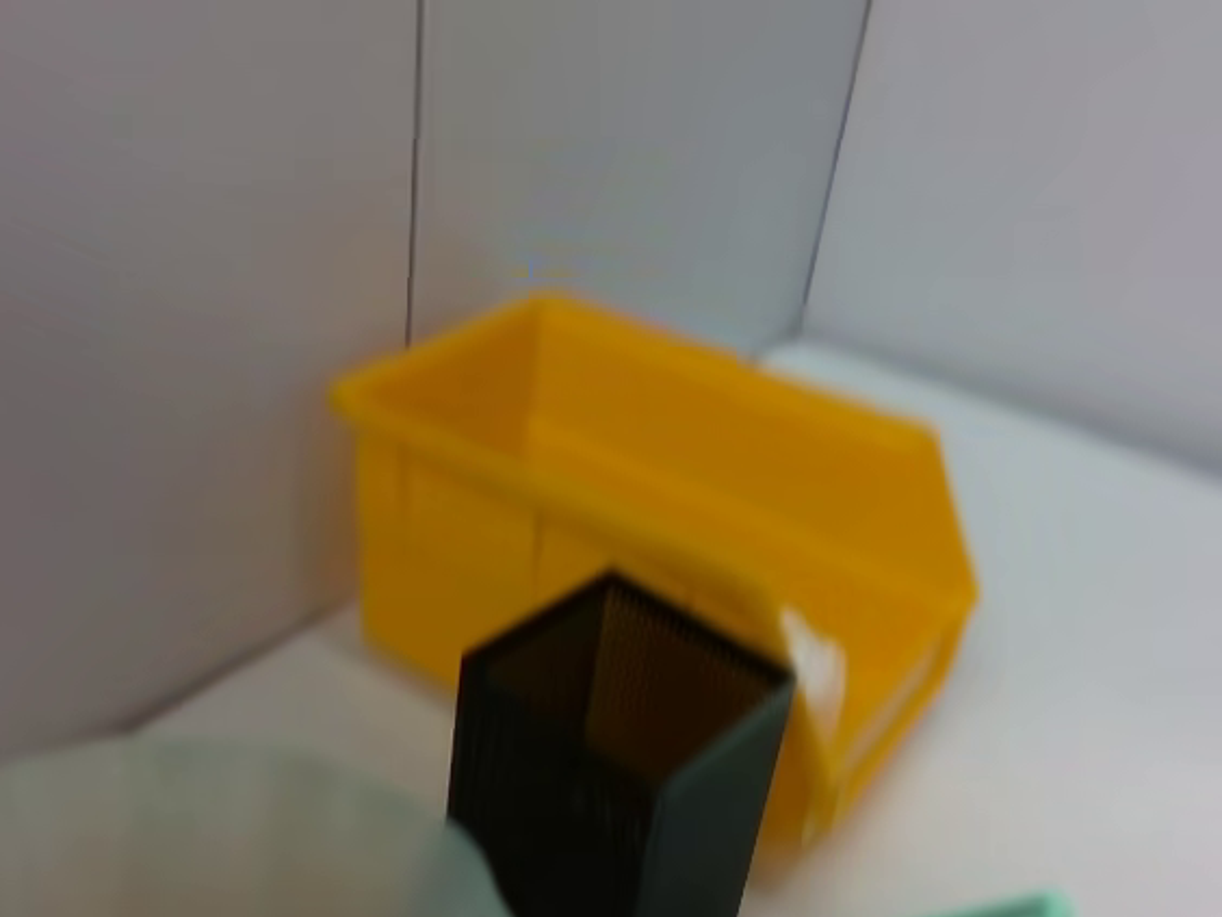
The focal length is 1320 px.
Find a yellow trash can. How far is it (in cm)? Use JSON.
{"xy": [555, 443], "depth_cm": 59.9}
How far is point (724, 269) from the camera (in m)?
0.762
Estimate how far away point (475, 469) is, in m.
0.460
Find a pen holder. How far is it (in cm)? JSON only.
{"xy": [618, 727], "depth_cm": 44.1}
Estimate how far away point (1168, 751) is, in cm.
54.2
